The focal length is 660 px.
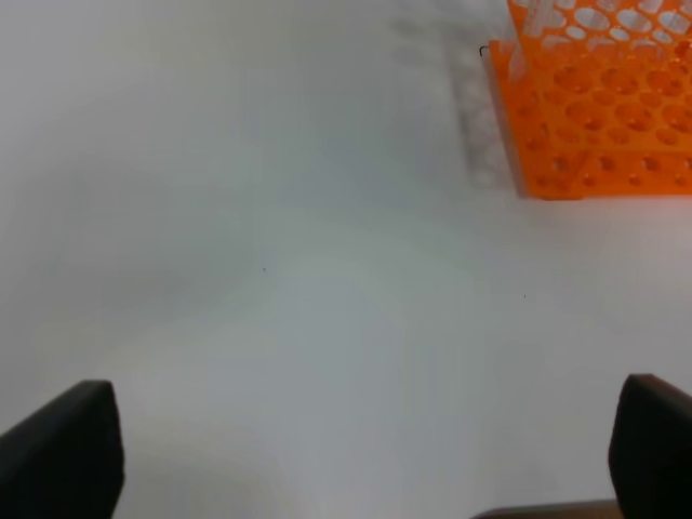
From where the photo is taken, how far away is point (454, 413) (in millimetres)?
350

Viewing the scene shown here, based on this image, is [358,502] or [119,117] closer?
[358,502]

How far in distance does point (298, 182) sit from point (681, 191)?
0.853 feet

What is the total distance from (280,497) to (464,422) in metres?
0.103

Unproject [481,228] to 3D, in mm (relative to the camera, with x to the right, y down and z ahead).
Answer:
(88, -17, 423)

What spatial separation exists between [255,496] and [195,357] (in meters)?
0.081

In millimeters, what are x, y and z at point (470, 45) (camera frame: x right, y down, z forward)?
(98, -164, 519)

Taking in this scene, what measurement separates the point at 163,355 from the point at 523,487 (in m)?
0.197

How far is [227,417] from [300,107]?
9.21 inches

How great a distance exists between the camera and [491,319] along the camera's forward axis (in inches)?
15.20

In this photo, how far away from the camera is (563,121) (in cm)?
42.4

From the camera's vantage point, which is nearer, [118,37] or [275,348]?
[275,348]

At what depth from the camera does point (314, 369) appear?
356 millimetres

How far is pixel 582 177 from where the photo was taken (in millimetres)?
437

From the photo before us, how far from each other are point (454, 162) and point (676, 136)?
0.141m

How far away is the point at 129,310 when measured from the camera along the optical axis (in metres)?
0.366

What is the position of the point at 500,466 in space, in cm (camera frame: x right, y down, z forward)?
(7.8, 10.7, 33.6)

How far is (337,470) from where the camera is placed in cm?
32.6

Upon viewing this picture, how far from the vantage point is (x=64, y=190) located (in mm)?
411

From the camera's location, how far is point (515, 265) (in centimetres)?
40.9
